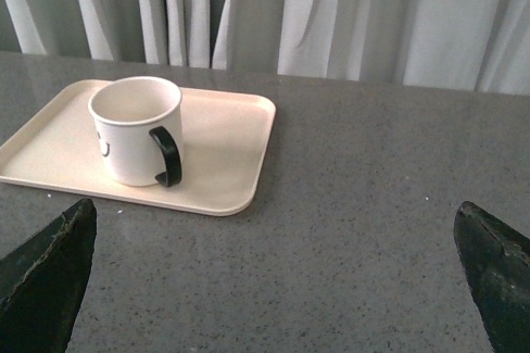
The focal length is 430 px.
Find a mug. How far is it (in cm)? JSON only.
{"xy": [135, 131], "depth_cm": 40.6}
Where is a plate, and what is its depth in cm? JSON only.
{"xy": [229, 142], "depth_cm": 53.0}
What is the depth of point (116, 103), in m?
0.47
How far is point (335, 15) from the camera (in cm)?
59.1
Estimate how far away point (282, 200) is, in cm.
44.6
